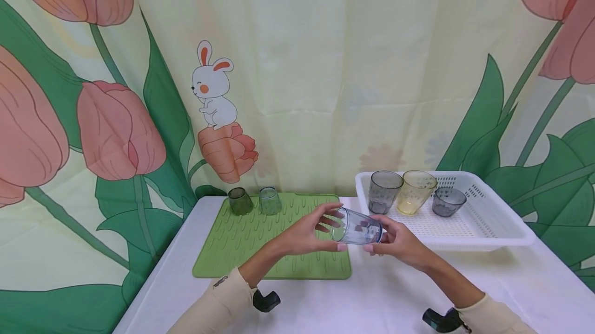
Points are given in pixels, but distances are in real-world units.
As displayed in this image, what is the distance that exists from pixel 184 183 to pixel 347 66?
646 mm

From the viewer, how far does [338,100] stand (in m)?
0.59

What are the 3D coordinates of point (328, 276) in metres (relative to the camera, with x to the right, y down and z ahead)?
(0.080, 0.291, 0.521)

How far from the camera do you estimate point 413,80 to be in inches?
21.91

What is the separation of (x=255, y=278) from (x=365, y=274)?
0.28m

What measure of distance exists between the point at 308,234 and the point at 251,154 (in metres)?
0.44

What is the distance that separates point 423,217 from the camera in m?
0.65

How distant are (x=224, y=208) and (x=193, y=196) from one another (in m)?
0.14

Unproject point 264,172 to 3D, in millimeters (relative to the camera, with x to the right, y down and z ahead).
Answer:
(-110, 21, 793)

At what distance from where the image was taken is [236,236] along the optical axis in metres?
0.64

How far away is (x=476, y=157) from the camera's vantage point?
67.2 centimetres

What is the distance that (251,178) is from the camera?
2.673 ft

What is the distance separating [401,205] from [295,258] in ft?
1.16

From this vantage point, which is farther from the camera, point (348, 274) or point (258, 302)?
point (348, 274)

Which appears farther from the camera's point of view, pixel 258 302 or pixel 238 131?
pixel 238 131

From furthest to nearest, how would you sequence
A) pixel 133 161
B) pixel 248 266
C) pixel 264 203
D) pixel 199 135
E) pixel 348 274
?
1. pixel 264 203
2. pixel 199 135
3. pixel 133 161
4. pixel 348 274
5. pixel 248 266

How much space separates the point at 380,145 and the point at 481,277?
1.442 feet

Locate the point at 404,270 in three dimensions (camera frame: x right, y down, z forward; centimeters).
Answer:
(26.6, 27.6, 52.4)

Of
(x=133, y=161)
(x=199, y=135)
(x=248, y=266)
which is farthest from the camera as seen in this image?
(x=199, y=135)

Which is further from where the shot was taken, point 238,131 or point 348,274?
point 238,131

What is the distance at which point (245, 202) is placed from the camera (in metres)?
0.71

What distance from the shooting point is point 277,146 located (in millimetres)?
695

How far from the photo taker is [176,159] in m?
0.74
